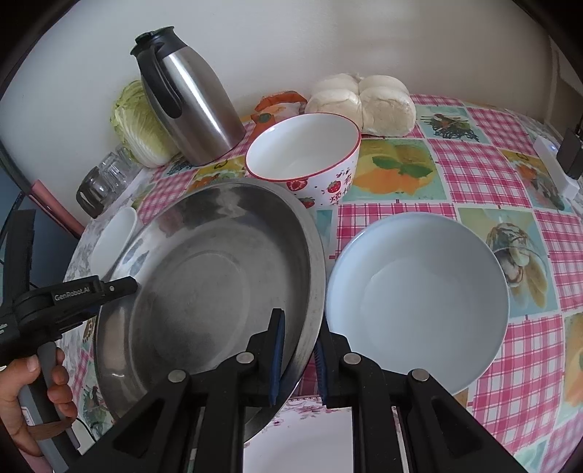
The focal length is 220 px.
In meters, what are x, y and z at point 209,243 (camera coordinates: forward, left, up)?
(0.202, 0.082, 0.012)

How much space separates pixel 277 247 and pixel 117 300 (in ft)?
0.610

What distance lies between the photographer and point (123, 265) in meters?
0.196

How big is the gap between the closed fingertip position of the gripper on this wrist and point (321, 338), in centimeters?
3.7

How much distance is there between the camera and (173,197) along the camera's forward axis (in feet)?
1.054

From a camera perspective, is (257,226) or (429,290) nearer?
(429,290)

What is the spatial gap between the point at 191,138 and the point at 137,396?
1.217 feet

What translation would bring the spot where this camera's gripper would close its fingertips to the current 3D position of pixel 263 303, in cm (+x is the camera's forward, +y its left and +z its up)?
(3.0, 2.4, 0.2)

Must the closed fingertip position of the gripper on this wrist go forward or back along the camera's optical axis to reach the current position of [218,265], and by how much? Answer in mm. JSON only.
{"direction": "forward", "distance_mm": 59}

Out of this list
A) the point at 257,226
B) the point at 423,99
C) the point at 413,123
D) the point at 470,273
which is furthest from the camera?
the point at 423,99

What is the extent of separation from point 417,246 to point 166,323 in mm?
218

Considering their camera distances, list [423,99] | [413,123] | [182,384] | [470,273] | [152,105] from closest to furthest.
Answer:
[182,384] → [470,273] → [413,123] → [152,105] → [423,99]

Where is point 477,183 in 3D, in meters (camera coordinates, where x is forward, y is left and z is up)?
(0.182, -0.207, 0.084)

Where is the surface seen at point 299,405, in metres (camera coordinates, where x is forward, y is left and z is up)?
(0.122, -0.002, -0.096)

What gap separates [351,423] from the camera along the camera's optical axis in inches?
4.65

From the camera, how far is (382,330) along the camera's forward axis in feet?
0.426

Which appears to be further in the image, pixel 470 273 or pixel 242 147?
pixel 242 147

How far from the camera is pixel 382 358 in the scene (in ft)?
0.393

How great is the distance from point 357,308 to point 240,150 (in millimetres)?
322

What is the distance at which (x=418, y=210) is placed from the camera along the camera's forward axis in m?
0.192

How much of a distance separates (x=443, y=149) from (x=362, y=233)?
213 millimetres

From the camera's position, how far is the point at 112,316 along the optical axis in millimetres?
171

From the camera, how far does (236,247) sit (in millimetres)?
190

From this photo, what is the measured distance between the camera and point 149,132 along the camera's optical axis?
1.051ft

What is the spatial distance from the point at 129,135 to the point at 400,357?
531 mm

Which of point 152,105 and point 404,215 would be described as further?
point 152,105

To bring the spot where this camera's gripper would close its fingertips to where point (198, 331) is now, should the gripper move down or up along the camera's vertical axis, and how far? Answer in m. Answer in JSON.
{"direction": "down", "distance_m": 0.025}
